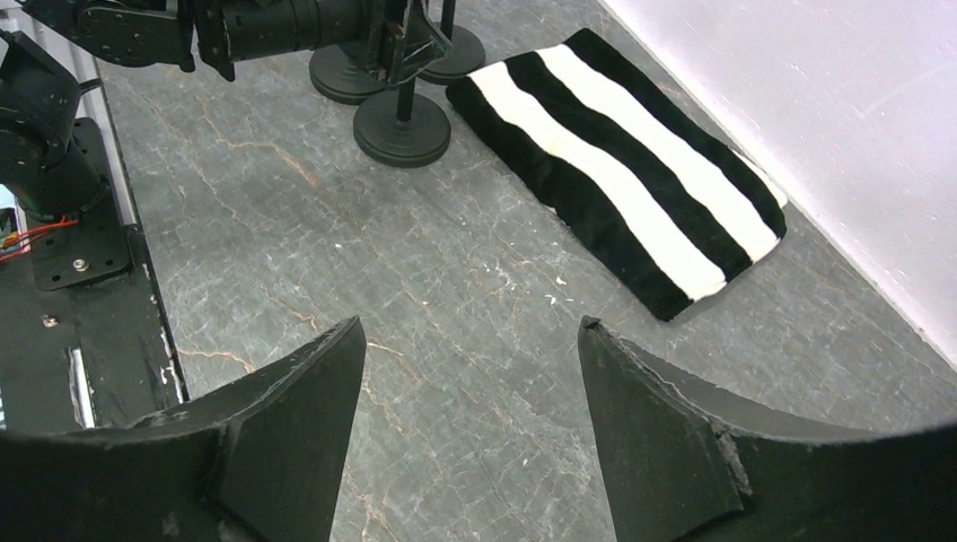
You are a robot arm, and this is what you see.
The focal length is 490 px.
Tell me if the black stand at column 400, row 123 would slide into a 5 centimeters opening without touching the sides. (Y/N) -> N.
The black stand at column 400, row 123 — depth? Measure in cm. -> 55.3 centimeters.
